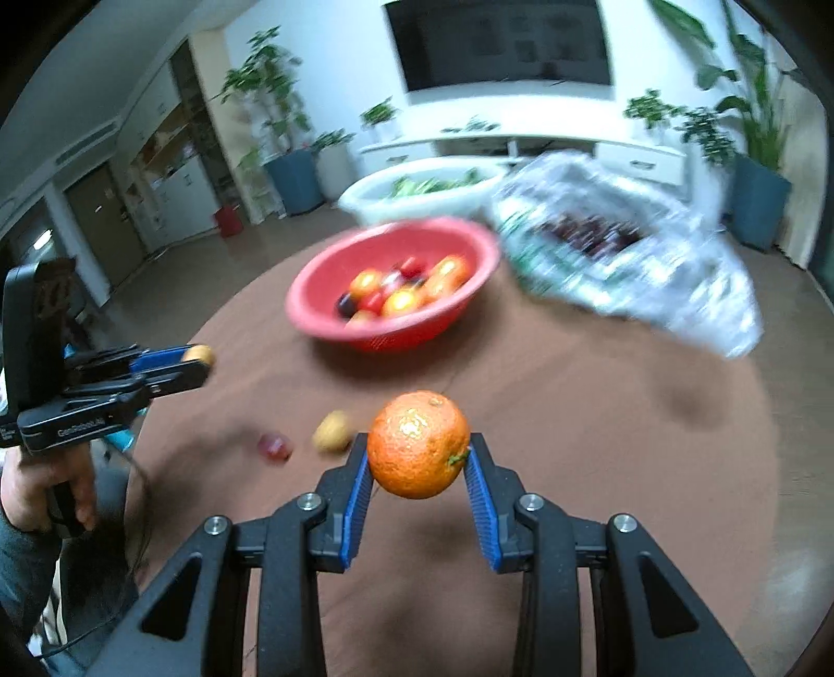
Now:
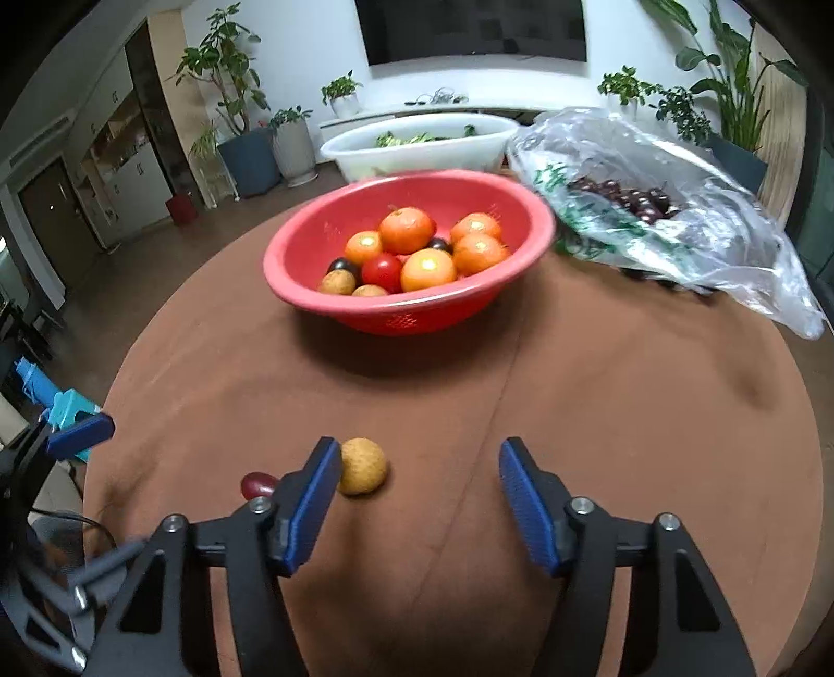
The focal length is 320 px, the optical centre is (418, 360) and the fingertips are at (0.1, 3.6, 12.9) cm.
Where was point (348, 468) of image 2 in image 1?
[322, 433]
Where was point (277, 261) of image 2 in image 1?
[297, 295]
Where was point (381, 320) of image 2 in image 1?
[363, 342]
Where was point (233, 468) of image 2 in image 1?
[254, 435]
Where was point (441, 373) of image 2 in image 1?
[405, 379]
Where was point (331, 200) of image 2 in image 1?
[343, 246]
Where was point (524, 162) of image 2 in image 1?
[494, 211]
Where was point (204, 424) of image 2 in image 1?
[238, 407]
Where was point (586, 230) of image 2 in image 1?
[534, 269]
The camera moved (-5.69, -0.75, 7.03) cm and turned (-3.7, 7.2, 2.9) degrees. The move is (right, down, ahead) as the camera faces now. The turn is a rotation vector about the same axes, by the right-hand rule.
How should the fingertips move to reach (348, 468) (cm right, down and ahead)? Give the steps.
Match in image 1: (322, 433)
Lens distortion: small
With the camera's turn undone = (322, 433) rotated by (3.7, -7.2, -2.9) degrees = (281, 420)
Parallax in x = 281 - 348 = -67 px
Pixels from centre = 281 - 418 = -137 px
Depth = (focal length * move right - pixels from centre * move ahead) / parallax = (320 * (-5.69) - (-137) * 7.03) / (-67) = (-1820.8 - (-963.11)) / (-67) = -857.69 / (-67) = 12.8 cm
Right of the camera ≈ -3.0 cm
Down from the camera ≈ 4.5 cm
Offset = (right, down, depth) - fingertips = (-3.0, 4.5, 12.8) - (0.1, 3.6, 12.9) = (-3.1, 0.9, -0.1) cm
Would the fingertips close on that exact spot? maybe
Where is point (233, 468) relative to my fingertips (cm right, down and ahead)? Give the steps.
Match in image 1: (254, 435)
Lens distortion: too large to triangulate
Depth by eye ≈ 15.6 cm
Right of the camera ≈ -10.8 cm
Down from the camera ≈ 6.3 cm
Offset = (right, down, depth) - fingertips = (-10.8, 6.3, 15.6) - (0.1, 3.6, 12.9) = (-10.9, 2.7, 2.7) cm
Would the fingertips close on that exact spot? no
